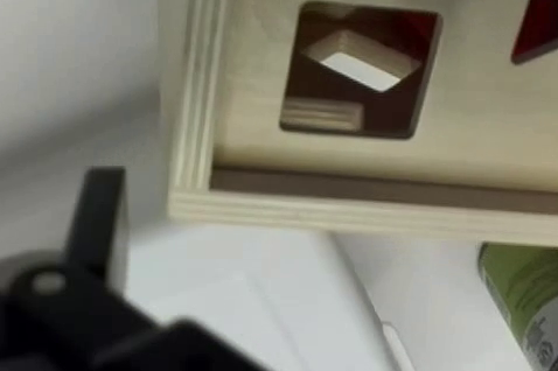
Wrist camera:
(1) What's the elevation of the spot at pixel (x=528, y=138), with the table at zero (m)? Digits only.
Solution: 0.131
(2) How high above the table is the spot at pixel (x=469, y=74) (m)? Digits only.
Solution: 0.130
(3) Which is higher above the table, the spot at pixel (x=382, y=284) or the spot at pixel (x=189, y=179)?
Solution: spot at pixel (x=189, y=179)
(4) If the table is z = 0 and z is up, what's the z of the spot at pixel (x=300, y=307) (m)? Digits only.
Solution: 0.111
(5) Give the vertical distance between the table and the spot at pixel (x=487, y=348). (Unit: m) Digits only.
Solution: 0.000
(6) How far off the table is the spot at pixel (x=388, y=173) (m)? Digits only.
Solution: 0.133
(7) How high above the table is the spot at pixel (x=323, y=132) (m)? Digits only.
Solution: 0.132
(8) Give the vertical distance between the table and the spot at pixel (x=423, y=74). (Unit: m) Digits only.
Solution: 0.128
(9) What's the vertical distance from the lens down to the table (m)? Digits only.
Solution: 0.316
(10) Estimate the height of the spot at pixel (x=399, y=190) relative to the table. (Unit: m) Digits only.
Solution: 0.136
